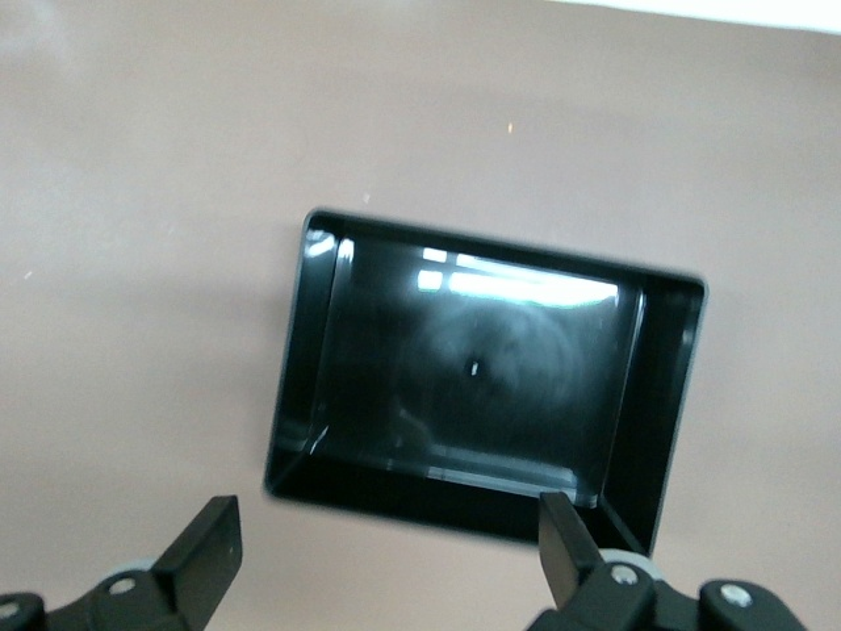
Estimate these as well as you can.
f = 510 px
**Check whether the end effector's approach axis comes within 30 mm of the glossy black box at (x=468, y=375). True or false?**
False.

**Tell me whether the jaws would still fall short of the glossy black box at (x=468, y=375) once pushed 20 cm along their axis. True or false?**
True.

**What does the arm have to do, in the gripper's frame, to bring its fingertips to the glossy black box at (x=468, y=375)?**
Right by 58 mm, down by 37 mm, forward by 341 mm.

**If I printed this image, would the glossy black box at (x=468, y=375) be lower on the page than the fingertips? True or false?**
False.

